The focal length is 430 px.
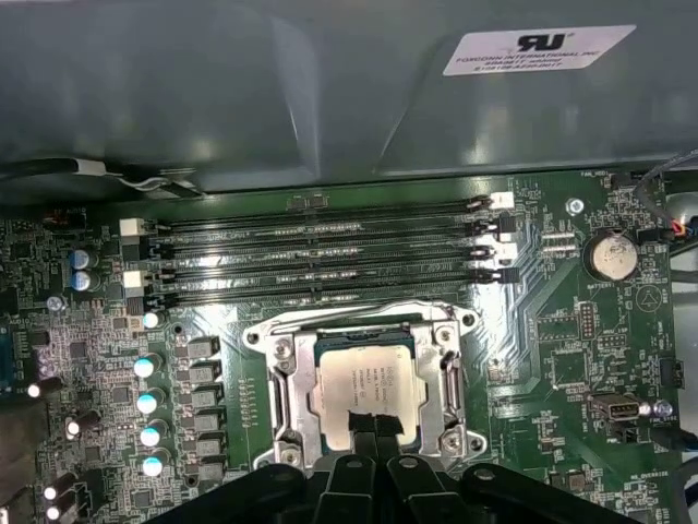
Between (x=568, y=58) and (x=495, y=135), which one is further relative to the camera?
(x=495, y=135)

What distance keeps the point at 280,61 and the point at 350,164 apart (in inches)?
3.15

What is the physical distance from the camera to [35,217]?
184mm

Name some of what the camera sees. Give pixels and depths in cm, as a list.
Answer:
- cpu (366, 377): 18.4 cm

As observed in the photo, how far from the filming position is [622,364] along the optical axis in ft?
0.65

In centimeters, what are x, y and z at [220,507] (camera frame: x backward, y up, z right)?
(-9.1, -5.1, -2.7)

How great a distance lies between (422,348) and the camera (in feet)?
0.61

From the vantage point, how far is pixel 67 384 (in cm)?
18.5

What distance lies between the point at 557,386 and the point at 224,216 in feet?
0.55

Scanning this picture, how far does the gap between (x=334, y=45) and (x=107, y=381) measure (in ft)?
0.57

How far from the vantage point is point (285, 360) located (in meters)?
0.18

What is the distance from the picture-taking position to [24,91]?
0.290 feet

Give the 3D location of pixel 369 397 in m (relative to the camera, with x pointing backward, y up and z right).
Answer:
(-0.184, -0.055, 0.009)

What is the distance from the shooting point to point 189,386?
188 mm

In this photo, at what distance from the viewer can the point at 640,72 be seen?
0.09m

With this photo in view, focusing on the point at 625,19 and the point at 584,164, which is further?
the point at 584,164

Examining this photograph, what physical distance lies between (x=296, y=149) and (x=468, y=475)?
10.7cm

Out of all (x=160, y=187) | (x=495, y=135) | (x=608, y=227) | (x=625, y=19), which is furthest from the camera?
(x=608, y=227)
